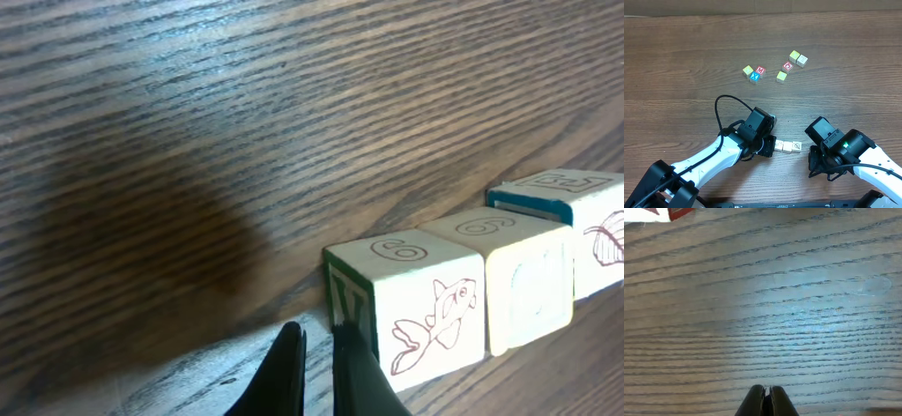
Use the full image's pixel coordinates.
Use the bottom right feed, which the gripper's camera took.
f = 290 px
sensor-to-pixel <844, 356> distance:
0.176 m
nearer the camera, pixel <726, 371> or pixel <667, 216>:
pixel <667, 216>
pixel <732, 389> z-depth:
0.205 m
depth margin pixel <682, 415> over pixel <854, 305>:
0.070 m
